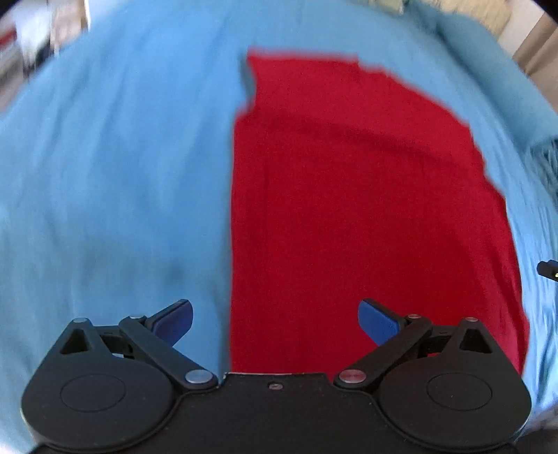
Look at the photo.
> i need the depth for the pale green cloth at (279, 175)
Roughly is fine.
not in the image
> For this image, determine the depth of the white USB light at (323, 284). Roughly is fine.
white USB light not visible
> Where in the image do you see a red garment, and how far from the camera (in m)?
(366, 209), 0.24 metres
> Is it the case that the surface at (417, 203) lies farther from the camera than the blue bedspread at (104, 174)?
yes
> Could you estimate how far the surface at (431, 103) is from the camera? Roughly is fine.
0.39 metres
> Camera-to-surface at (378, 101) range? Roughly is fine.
0.35 metres
